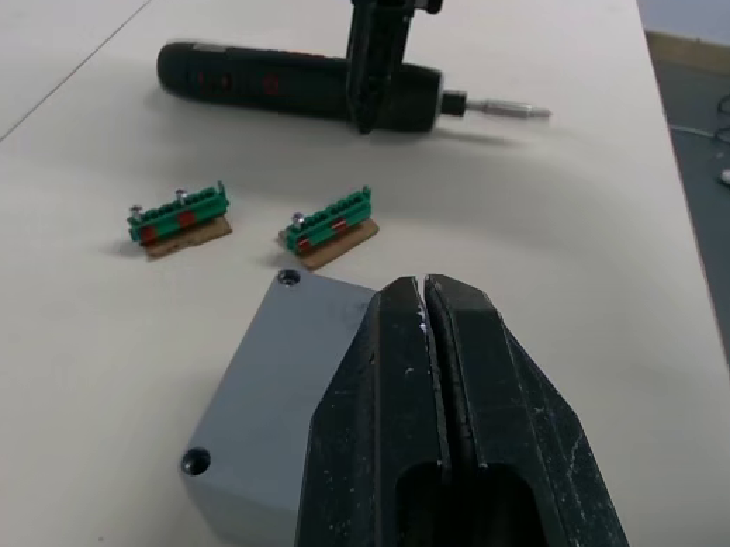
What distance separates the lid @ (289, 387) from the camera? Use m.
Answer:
0.166 m
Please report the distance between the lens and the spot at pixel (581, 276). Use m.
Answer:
0.275 m
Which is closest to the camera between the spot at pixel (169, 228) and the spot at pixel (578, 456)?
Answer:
the spot at pixel (578, 456)
